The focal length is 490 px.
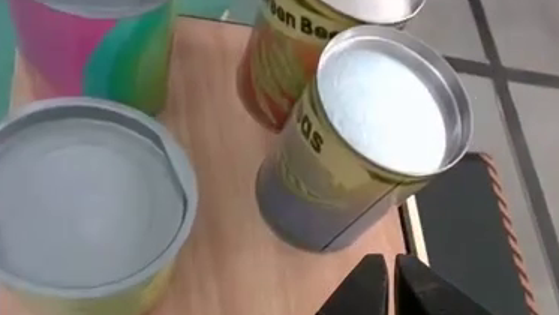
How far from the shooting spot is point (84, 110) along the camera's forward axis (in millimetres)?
167

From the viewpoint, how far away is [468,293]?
1.34 m

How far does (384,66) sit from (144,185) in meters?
0.10

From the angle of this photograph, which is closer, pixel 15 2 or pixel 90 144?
pixel 90 144

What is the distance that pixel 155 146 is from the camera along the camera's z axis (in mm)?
171

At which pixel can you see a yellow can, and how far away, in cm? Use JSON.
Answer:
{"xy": [363, 143], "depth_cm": 17.4}

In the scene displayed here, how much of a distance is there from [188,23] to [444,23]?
1.84m

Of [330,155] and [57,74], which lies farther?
[57,74]

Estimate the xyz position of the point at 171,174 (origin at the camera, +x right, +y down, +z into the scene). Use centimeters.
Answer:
(-3.5, 0.6, 16.7)

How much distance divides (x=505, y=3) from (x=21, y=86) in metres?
2.30

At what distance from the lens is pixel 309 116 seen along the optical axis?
187 mm

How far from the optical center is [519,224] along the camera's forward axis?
1.54 meters

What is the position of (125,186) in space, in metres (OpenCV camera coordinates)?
(-0.048, 0.010, 0.164)

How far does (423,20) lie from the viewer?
6.247ft

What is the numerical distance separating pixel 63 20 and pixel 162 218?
0.259 ft

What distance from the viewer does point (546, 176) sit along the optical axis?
1686 mm

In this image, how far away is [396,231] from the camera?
0.27 metres

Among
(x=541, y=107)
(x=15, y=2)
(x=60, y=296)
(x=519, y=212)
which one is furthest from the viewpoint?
(x=541, y=107)
